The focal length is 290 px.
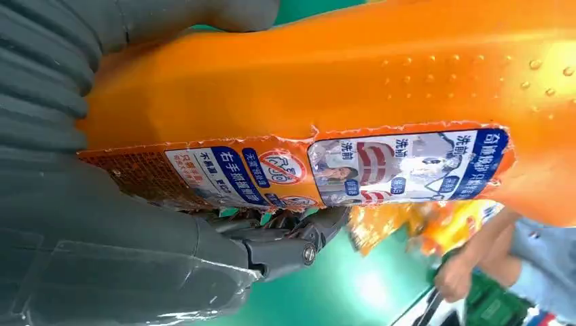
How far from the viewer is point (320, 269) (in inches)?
17.15

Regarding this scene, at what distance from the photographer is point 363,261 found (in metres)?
0.49

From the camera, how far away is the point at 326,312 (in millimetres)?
500

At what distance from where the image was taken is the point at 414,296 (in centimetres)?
68.1

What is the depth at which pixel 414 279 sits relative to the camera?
25.28 inches

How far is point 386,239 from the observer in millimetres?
499
